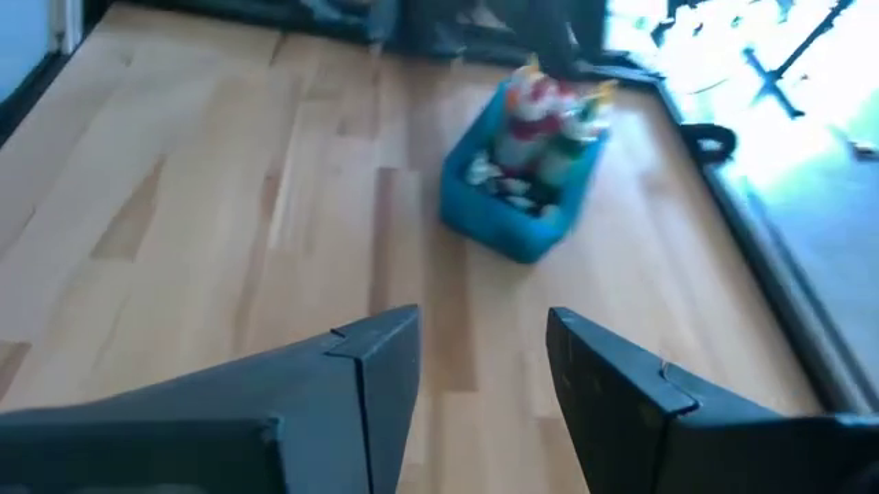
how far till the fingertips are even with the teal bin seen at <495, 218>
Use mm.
280 millimeters.
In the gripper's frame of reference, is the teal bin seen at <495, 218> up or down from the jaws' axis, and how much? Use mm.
Down by 57 millimeters.
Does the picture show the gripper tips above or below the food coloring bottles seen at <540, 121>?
Below.
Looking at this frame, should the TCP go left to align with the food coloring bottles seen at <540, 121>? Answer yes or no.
No.
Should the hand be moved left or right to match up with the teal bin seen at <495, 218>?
Right.
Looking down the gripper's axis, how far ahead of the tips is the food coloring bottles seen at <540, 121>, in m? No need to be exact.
0.35 meters.
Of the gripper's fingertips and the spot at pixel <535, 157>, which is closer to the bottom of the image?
The gripper's fingertips.
